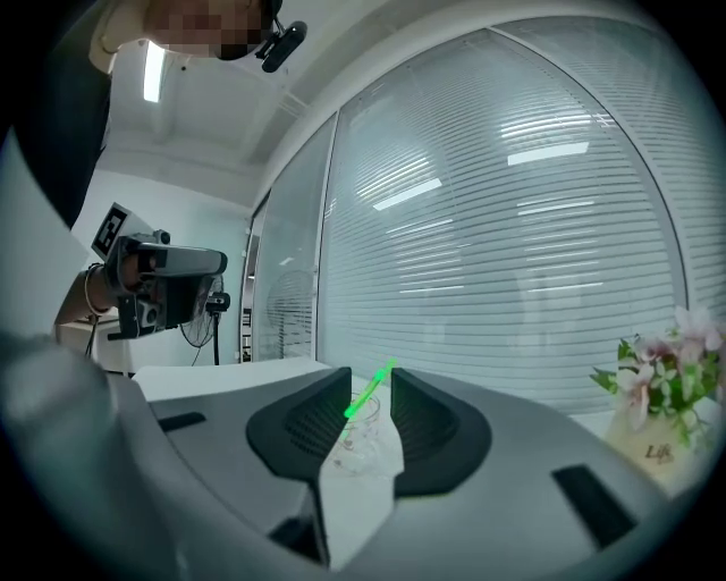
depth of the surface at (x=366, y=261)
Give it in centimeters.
55.5
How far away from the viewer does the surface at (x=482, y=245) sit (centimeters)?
33.3
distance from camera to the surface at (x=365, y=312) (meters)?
0.538
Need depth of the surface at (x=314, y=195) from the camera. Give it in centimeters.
81.9
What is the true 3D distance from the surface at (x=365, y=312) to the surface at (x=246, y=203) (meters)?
2.520
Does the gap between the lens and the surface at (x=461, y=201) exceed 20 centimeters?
yes
